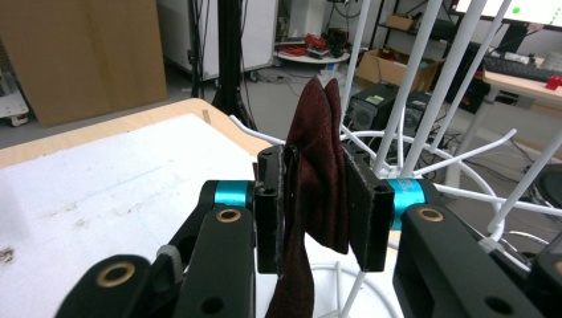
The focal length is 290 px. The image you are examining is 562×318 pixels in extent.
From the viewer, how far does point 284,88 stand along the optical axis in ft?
8.55

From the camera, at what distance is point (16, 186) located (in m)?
0.40

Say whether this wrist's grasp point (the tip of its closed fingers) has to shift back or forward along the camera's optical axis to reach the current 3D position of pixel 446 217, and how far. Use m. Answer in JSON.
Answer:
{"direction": "back", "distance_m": 0.045}

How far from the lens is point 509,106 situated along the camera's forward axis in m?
1.44

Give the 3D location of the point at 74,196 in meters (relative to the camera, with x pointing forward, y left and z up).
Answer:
(0.392, 0.283, -0.051)

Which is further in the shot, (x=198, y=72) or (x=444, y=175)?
(x=444, y=175)

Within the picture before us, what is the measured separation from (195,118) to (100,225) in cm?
29.8

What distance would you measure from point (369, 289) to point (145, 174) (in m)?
0.36

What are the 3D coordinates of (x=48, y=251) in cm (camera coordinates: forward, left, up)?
(32.3, 26.3, -10.4)

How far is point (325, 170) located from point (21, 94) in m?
2.37

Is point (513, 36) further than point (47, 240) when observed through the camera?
Yes

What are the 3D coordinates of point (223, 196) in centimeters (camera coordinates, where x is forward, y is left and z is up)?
(8.6, 1.7, -1.1)

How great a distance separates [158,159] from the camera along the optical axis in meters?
0.48

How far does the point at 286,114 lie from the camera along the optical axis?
2.20m

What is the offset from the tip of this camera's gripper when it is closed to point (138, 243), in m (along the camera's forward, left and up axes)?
(0.231, 0.180, -0.092)

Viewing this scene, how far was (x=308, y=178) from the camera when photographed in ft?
0.33

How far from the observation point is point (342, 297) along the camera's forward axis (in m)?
0.31

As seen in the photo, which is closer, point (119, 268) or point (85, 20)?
point (119, 268)

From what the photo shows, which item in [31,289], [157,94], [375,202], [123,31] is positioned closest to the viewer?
[375,202]

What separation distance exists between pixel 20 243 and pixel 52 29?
166.3 centimetres

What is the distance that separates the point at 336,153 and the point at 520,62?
155.1 centimetres

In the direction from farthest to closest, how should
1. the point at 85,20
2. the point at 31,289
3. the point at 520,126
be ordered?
the point at 85,20, the point at 520,126, the point at 31,289

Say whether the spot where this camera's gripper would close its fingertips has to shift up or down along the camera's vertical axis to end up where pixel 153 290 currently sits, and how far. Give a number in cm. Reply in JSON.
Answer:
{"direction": "down", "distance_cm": 1.7}

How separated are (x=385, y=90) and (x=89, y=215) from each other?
1627 mm

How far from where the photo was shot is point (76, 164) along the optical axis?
17.55 inches

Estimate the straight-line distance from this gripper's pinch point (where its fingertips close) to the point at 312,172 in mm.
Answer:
11

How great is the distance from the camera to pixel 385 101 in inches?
60.49
